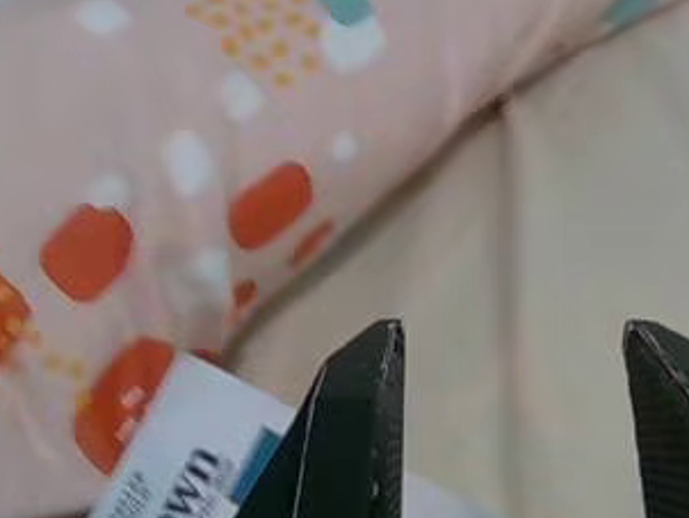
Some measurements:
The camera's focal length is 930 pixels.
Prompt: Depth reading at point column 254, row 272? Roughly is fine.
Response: roughly 14 inches

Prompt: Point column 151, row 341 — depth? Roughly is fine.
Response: roughly 12 inches

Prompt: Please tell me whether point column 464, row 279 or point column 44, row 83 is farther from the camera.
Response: point column 464, row 279

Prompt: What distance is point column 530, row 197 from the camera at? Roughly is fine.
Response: roughly 17 inches

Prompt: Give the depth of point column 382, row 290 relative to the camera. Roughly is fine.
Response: roughly 16 inches

